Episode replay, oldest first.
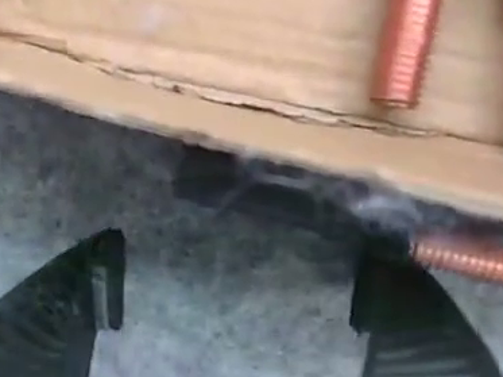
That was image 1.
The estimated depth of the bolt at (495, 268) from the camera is 4.7 inches.
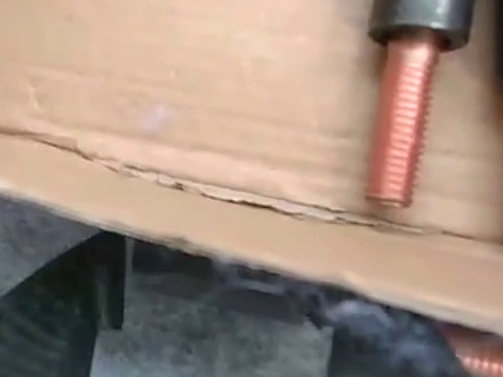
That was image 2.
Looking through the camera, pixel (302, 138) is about 5.4 inches away.
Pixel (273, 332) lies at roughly 5.4 inches from the camera.
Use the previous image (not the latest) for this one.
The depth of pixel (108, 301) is 4.4 inches.
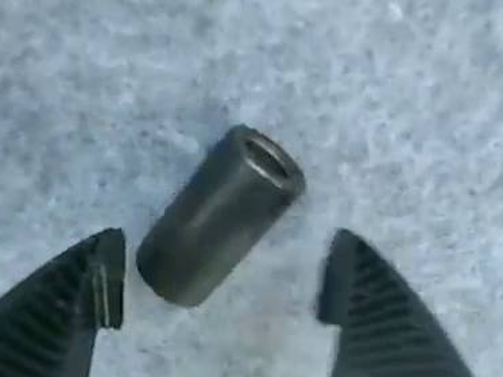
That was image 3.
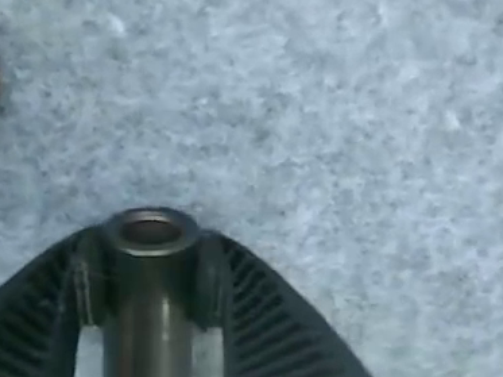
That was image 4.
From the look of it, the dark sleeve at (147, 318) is 4.4 inches from the camera.
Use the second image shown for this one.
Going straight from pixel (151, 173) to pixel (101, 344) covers 1.6 inches.
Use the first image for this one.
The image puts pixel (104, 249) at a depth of 4.5 inches.
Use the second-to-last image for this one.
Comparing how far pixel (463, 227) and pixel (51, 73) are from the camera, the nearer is pixel (51, 73).
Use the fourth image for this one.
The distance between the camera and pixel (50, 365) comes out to 3.5 inches.
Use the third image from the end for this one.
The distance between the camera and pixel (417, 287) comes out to 3.3 inches.
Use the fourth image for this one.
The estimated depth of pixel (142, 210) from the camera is 4.7 inches.
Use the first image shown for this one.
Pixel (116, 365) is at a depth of 5.5 inches.
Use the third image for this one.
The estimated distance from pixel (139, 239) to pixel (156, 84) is 1.5 inches.
